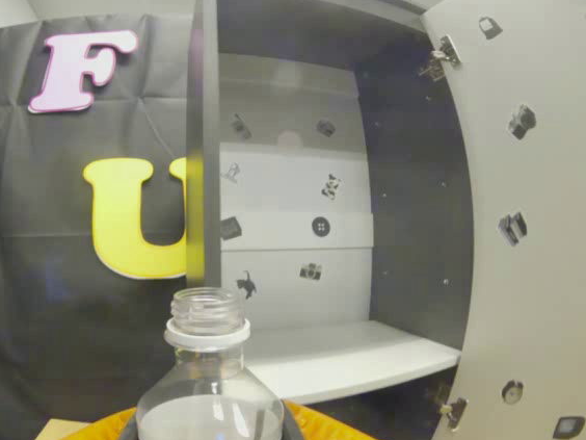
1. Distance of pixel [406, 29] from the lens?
around 48.4 cm
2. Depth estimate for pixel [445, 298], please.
around 48.9 cm
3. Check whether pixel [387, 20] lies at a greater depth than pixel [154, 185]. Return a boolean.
false
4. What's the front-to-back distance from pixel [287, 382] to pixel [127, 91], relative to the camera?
around 40.1 cm
